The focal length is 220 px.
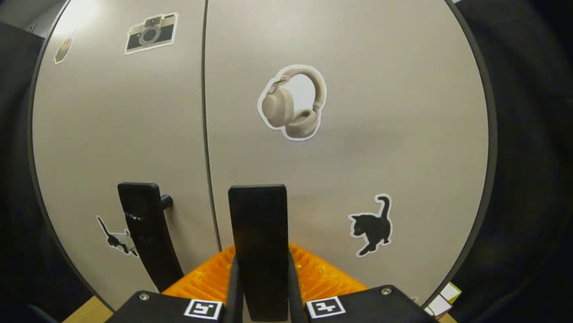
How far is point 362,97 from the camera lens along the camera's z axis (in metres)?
0.141

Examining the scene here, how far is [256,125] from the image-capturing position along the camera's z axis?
5.60 inches

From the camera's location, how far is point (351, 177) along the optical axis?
0.490 feet

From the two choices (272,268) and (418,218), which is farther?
(418,218)

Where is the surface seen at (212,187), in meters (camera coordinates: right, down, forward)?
(-0.054, 0.022, 0.148)

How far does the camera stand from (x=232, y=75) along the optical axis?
0.135 meters

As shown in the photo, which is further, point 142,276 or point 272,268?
point 142,276

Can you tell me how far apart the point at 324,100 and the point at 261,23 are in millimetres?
84

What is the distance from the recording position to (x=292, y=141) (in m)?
0.144

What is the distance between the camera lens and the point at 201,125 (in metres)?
0.140

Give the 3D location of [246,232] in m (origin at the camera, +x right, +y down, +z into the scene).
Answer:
(-0.021, 0.046, 0.113)

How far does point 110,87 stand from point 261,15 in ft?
0.487

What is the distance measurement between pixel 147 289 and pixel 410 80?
1.168ft

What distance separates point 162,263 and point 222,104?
13.3cm

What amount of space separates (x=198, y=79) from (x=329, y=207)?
0.469 ft

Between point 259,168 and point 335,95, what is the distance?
7.9 cm

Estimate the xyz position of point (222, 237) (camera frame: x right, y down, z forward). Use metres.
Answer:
(-0.049, 0.070, 0.155)

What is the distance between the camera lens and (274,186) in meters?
0.111

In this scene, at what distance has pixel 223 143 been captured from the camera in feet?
0.469

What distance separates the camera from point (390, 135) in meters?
0.146
